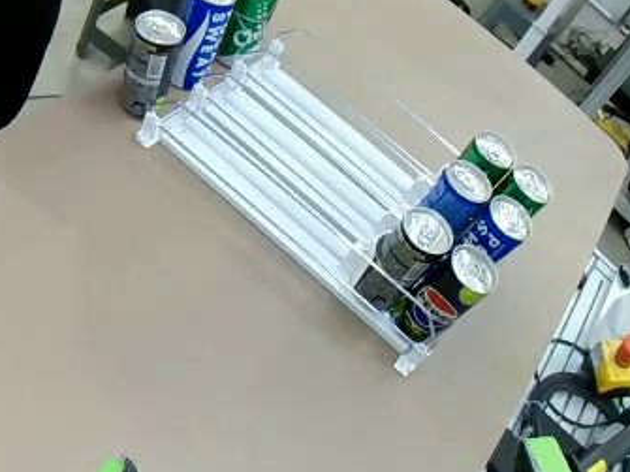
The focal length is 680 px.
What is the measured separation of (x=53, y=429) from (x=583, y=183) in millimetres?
842

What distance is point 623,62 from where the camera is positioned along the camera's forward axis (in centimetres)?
208.5

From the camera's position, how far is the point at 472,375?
0.71 m

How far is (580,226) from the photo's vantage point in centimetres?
94.3

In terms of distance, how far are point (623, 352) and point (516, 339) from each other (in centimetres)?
27.5

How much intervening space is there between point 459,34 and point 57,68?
4.175 ft

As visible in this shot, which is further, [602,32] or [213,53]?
[602,32]

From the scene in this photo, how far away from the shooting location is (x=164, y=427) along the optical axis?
1.797 ft

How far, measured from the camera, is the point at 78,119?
69.1 cm

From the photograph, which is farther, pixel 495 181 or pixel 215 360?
pixel 495 181

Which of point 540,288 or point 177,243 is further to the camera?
point 540,288

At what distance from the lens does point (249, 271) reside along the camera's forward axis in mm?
669

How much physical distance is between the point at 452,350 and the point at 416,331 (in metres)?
0.07

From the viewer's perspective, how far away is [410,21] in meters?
1.07

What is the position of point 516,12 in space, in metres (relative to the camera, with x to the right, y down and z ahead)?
(0.858, -0.952, 2.714)

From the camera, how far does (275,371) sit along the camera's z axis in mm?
621

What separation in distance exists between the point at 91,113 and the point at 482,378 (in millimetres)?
511

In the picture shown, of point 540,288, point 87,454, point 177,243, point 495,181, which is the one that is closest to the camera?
point 87,454

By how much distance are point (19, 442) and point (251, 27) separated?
0.53 meters

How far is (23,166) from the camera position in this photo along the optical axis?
0.63 m

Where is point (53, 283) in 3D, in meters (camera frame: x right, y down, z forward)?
(-0.234, 0.041, 0.579)

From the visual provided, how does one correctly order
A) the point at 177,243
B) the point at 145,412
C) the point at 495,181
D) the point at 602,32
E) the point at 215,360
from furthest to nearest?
the point at 602,32 > the point at 495,181 > the point at 177,243 > the point at 215,360 > the point at 145,412

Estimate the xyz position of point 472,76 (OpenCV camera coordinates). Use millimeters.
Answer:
(252, -255, 1049)
